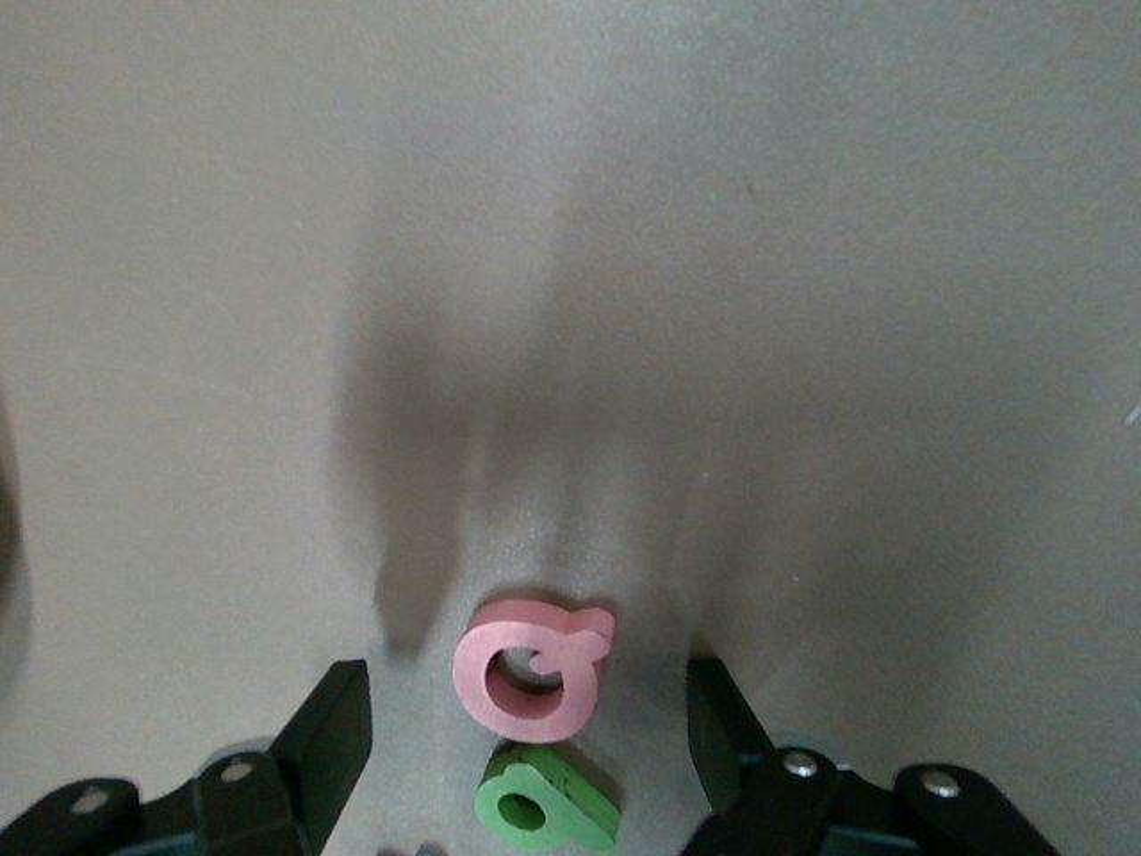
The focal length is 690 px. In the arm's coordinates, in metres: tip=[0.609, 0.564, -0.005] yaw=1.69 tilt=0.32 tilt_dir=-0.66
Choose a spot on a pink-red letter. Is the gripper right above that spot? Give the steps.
Pink-red letter: pixel (530, 669)
Spot straight below the gripper: (529, 682)
Gap right in the image ≈ 0.002 m
Gap up in the image ≈ 0.009 m
Image right, in the arm's axes = (cos(yaw), sin(yaw)) = (cos(1.69), sin(1.69)) = (-0.119, 0.993)
Image up, in the arm's axes = (-sin(yaw), cos(yaw)) = (-0.993, -0.119)
Move = gap right × image right + gap up × image up = 0.002 × (-0.119, 0.993) + 0.009 × (-0.993, -0.119) = (-0.009, 0.001) m
New position = tip + move = (0.609, 0.564) + (-0.009, 0.001) = (0.600, 0.565) m
Length of the move = √((-0.009)² + 0.001²) = 0.009 m
Lined up (within 0.02 m)? 0.009 < 0.02, so yes
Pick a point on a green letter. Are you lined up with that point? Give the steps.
Green letter: pixel (548, 799)
Spot straight below the gripper: (529, 682)
Gap right in the image ≈ 0.008 m
Gap up in the image ≈ -0.021 m
Image right, in the arm's axes = (cos(yaw), sin(yaw)) = (cos(1.69), sin(1.69)) = (-0.119, 0.993)
Image up, in the arm's axes = (-sin(yaw), cos(yaw)) = (-0.993, -0.119)
Move = gap right × image right + gap up × image up = 0.008 × (-0.119, 0.993) + (-0.021) × (-0.993, -0.119) = (0.020, 0.010) m
New position = tip + move = (0.609, 0.564) + (0.020, 0.010) = (0.629, 0.574) m
Length of the move = √(0.020² + 0.010²) = 0.022 m
Lined up (within 0.02 m)? 0.022 ≥ 0.02, so no
